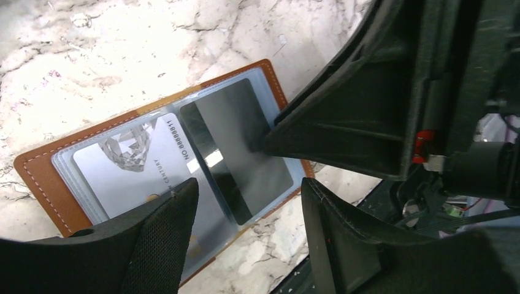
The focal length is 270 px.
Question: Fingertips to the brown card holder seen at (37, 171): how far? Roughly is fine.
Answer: 10 centimetres.

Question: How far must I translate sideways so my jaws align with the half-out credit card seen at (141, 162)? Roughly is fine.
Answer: Left: 6 centimetres.

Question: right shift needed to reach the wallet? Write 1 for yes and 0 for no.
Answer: 0

